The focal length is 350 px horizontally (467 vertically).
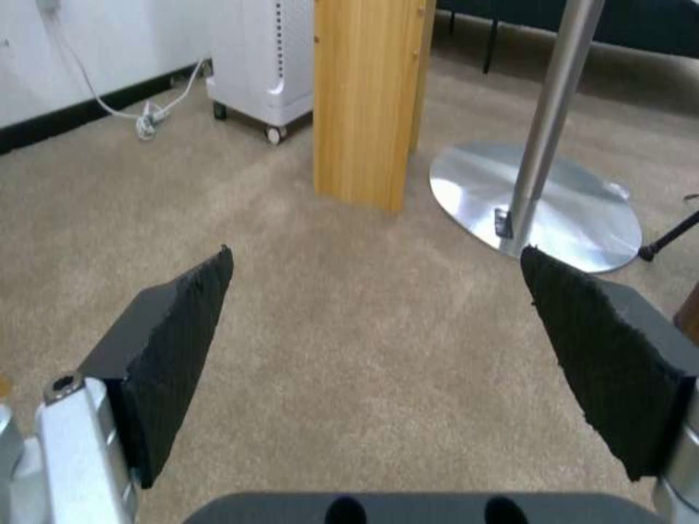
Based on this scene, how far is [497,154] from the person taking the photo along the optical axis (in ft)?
3.743

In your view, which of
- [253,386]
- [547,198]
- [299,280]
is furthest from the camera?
[547,198]

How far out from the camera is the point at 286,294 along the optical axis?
68.9 centimetres

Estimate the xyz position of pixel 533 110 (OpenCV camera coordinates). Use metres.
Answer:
(0.765, -0.472, 1.473)

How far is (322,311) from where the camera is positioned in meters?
0.667

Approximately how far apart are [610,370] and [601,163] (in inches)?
53.86

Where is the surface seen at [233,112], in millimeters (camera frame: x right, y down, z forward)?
(-411, -394, 1247)

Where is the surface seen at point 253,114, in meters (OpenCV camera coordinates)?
(-0.297, -0.340, 1.093)

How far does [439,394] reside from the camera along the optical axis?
56.6cm

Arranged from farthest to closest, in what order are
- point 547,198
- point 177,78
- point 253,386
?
point 177,78 > point 547,198 > point 253,386

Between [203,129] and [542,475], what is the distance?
113.6 centimetres

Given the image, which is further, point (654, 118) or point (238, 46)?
point (654, 118)

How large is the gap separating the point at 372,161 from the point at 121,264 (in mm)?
564

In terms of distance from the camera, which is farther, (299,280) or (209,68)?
(209,68)

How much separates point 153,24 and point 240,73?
463mm

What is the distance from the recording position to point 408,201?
942 mm

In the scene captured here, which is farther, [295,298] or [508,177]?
[508,177]

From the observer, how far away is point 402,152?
2.672ft

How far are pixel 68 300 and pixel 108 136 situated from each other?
0.599m

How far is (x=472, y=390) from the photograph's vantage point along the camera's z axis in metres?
0.574

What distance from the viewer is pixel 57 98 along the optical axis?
105.3 centimetres

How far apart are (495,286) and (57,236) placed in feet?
3.069

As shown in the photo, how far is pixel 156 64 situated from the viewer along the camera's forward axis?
4.237 feet
